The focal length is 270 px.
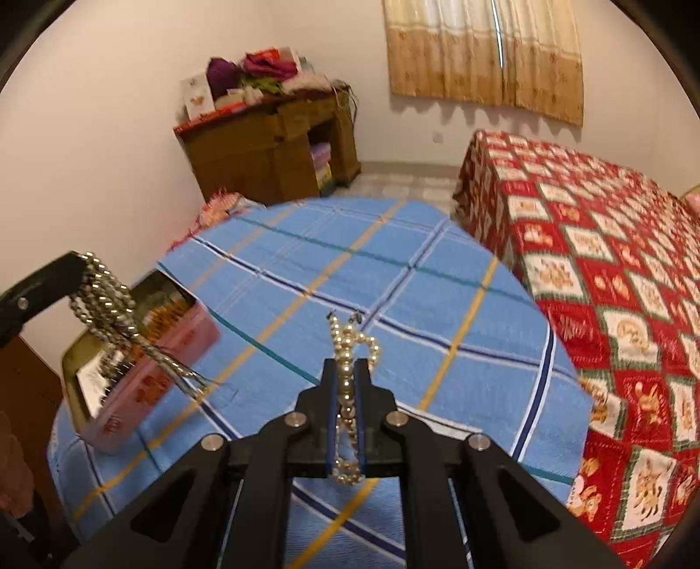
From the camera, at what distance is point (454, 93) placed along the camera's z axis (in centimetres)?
133.7

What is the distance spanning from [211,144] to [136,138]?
40.5 cm

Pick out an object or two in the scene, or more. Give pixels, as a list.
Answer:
- bed [612,245]

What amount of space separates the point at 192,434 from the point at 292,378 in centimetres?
10.5

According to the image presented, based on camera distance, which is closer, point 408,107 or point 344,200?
point 344,200

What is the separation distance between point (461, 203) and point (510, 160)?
0.793 meters

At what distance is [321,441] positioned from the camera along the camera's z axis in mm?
72

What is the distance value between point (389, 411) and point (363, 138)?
227.8 cm

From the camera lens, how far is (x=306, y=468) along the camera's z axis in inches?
2.58

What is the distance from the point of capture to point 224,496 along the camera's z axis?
0.053 metres

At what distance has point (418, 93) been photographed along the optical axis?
1440 mm

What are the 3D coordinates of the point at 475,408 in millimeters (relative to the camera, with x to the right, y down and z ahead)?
(97, 79, 165)

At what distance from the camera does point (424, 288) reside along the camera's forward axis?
0.259 meters

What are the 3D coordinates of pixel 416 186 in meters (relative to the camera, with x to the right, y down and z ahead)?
(0.560, -0.843, 1.836)

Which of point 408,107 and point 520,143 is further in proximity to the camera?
point 408,107

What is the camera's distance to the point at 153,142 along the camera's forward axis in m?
0.914

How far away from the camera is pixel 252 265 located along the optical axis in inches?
13.27

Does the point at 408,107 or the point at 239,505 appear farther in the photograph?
the point at 408,107
